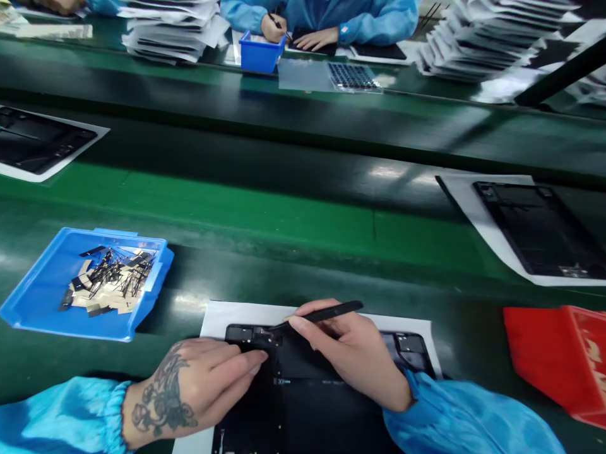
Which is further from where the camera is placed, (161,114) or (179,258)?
(161,114)

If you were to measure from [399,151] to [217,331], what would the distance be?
58.0cm

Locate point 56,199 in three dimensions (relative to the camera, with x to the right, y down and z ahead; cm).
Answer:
(-39.0, -5.9, 22.4)

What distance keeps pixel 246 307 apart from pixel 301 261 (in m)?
0.111

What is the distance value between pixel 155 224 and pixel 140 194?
91 millimetres

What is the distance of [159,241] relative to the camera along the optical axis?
0.629ft

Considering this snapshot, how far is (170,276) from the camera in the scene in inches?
9.26

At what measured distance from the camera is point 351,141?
49.3 centimetres

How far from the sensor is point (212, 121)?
0.385 m

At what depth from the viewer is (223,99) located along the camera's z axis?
586 millimetres

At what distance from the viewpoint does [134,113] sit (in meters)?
0.340

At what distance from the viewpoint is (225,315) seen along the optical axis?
23.1 cm

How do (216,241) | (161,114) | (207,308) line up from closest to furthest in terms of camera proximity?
(207,308), (216,241), (161,114)

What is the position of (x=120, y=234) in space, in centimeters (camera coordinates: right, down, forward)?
(-20.4, 1.2, 18.1)

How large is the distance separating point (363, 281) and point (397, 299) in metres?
0.053

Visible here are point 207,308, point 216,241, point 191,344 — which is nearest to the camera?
point 191,344

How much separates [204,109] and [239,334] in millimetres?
779

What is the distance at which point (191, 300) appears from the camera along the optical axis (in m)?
0.229

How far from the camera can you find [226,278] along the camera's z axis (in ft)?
0.839

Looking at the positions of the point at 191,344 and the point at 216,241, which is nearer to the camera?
the point at 191,344

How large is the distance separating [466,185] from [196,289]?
0.577 metres

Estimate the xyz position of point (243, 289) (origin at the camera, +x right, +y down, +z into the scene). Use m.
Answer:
(-0.078, 0.110, 0.256)
